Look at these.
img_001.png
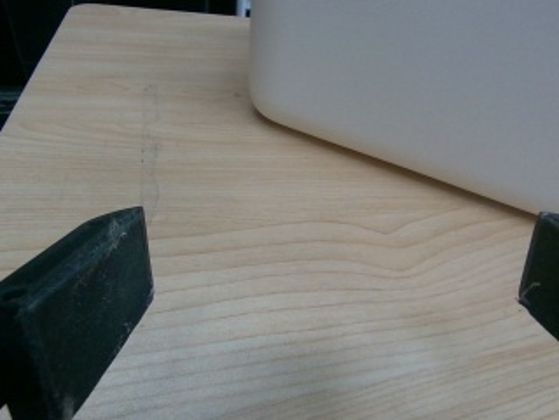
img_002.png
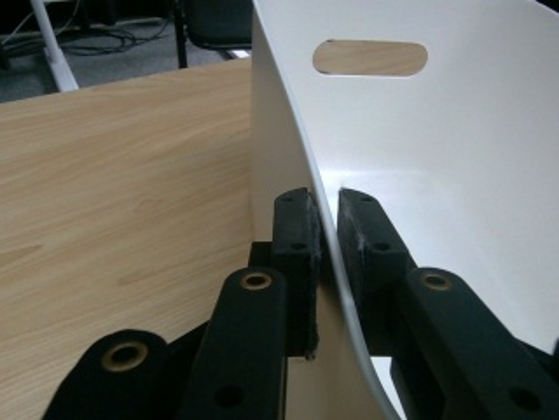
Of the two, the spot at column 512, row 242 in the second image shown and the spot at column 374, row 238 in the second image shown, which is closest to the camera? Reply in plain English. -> The spot at column 374, row 238 in the second image shown is closest.
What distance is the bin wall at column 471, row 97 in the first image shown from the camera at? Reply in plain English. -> About 18.2 cm from the camera.
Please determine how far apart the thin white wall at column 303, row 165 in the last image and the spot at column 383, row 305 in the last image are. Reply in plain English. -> Around 5.4 cm.
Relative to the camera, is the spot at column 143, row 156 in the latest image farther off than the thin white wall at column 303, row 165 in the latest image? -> yes
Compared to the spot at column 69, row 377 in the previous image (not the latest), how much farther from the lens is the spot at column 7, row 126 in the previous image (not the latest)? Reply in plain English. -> Looks like 16.5 cm.
